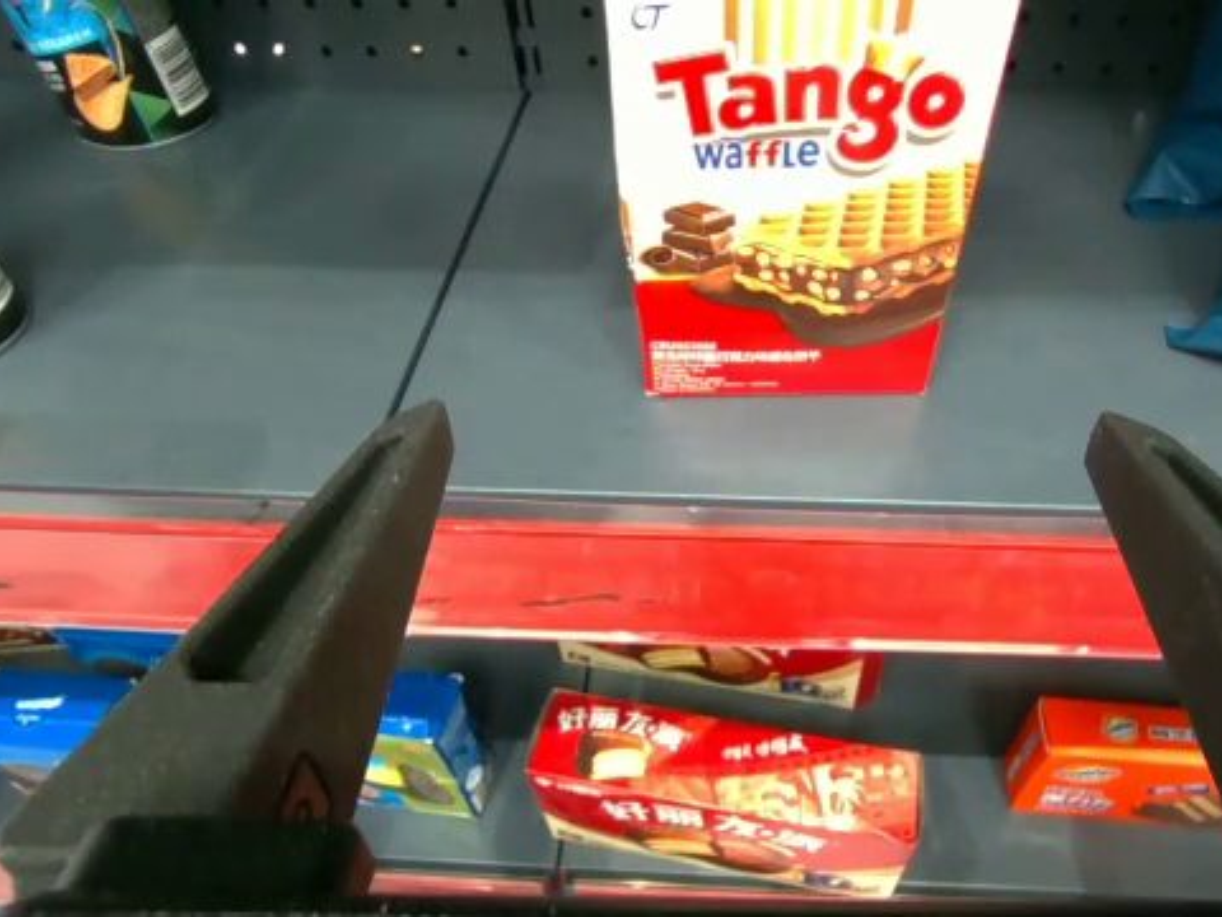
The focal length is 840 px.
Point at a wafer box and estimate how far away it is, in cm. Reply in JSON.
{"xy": [795, 189], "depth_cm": 23.1}
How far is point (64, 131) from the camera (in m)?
0.410
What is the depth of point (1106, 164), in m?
0.386
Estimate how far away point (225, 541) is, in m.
0.257
